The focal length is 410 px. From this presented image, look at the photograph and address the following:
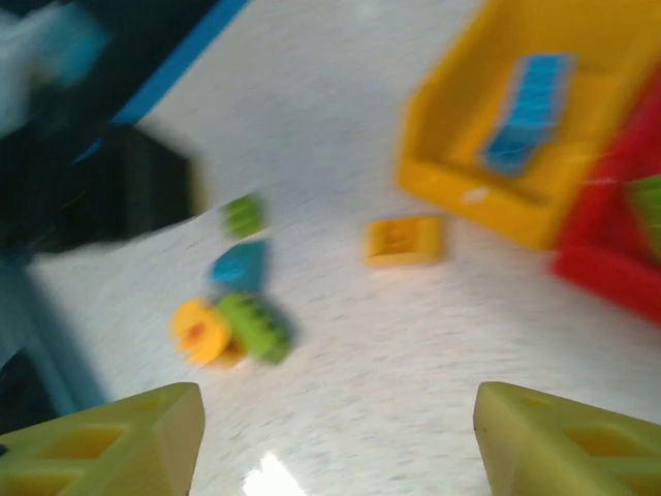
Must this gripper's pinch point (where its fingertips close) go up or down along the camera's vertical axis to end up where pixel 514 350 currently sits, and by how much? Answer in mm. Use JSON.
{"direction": "down", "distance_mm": 31}

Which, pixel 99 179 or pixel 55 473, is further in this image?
pixel 99 179

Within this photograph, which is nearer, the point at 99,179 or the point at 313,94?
the point at 99,179

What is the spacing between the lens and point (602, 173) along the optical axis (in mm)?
216

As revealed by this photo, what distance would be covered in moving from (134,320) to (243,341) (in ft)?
0.506

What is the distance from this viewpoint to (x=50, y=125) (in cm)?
18.3

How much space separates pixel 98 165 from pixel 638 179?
0.327 m

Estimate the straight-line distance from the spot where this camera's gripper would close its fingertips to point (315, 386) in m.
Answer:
0.223

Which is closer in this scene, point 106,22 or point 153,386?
point 153,386

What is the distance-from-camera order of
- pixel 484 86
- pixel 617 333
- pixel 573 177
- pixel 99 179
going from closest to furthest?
pixel 99 179, pixel 573 177, pixel 617 333, pixel 484 86

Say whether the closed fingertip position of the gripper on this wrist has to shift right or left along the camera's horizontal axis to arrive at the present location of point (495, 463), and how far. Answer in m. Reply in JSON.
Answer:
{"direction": "right", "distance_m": 0.033}

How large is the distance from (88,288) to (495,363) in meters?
0.418

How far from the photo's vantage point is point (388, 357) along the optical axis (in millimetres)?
294

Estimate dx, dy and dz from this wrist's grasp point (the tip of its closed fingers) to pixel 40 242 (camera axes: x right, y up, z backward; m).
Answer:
(-0.131, 0.039, -0.085)

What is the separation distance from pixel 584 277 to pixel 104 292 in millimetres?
438

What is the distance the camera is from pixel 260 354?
0.298m

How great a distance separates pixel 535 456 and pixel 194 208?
0.661 ft

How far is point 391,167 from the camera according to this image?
1.178 feet

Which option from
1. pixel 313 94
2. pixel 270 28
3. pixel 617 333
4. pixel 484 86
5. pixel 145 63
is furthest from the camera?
pixel 145 63

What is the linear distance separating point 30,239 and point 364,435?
22.9cm

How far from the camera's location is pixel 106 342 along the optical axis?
0.400 meters

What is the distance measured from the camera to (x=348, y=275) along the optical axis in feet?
1.091

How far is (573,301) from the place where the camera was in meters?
0.265

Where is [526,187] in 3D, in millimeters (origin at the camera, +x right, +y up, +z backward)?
(146, 49, -303)

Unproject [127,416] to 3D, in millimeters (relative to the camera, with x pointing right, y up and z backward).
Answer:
(-37, -30, -73)

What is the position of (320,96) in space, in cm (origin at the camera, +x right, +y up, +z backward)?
(-1.2, 16.6, -42.9)

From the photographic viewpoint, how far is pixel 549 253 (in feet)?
0.923
